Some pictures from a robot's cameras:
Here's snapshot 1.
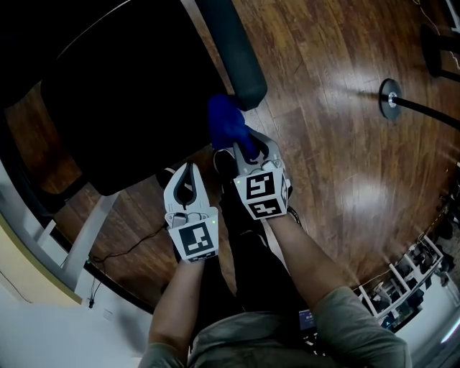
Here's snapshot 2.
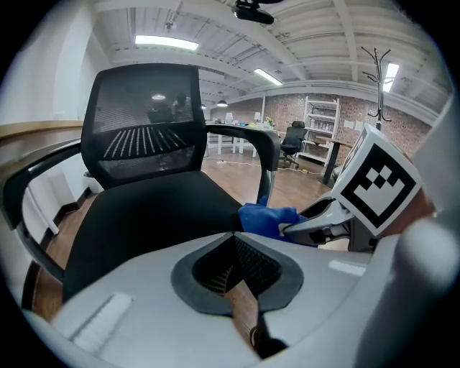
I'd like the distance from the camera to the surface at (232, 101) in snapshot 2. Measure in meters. 5.06
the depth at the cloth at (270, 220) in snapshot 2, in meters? 0.18
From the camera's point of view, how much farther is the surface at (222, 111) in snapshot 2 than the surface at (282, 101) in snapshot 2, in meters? 1.38
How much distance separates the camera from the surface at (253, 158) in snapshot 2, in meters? 2.65
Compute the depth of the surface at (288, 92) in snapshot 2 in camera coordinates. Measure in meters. 3.24
